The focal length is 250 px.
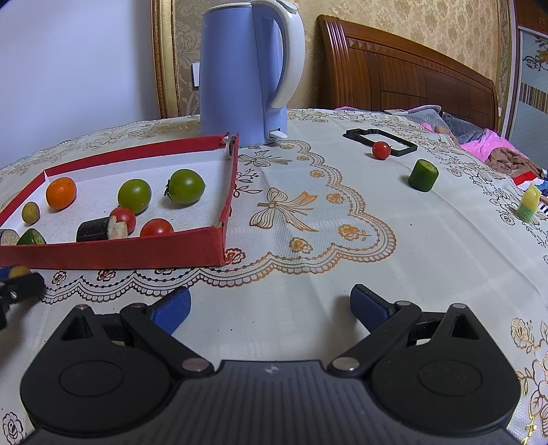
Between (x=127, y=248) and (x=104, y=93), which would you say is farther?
(x=104, y=93)

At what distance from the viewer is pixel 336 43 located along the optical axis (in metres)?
0.778

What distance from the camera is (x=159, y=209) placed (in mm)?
233

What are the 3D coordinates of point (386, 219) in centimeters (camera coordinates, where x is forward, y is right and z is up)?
(22.0, 10.7, 0.8)

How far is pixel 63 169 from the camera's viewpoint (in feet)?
0.928

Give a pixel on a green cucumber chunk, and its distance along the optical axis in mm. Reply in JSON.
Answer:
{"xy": [424, 175], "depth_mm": 257}

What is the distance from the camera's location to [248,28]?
272 millimetres

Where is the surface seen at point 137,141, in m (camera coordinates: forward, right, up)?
(0.426, -0.255, 0.168)

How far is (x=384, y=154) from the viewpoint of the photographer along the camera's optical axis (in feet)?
1.076

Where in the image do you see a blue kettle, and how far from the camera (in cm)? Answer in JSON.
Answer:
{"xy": [245, 72], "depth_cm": 30.6}

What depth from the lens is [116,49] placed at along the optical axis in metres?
0.624

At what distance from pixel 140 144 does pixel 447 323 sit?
1.609ft

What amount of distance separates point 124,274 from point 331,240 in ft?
0.533

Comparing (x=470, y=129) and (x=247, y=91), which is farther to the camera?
(x=470, y=129)

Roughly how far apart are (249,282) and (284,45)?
0.280 metres

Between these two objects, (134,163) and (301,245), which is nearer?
(301,245)

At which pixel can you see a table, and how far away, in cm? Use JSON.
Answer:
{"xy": [308, 240], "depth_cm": 20.0}

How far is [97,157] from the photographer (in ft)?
0.942

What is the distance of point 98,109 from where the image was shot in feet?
2.373

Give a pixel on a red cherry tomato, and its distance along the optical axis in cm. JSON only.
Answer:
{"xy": [381, 150], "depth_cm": 32.8}

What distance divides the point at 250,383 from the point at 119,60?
1033mm
